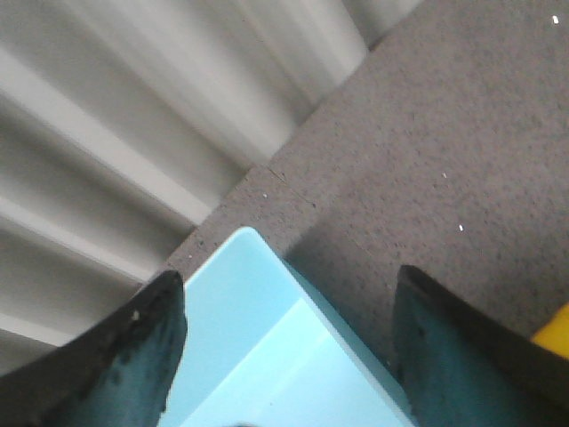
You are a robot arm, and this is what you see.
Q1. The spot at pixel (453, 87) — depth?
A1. It's 407 millimetres away.

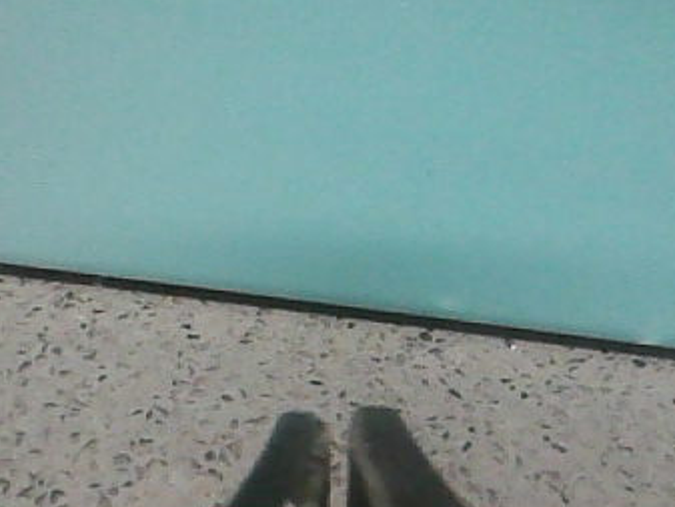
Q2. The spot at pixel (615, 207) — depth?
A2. It's 185 millimetres away.

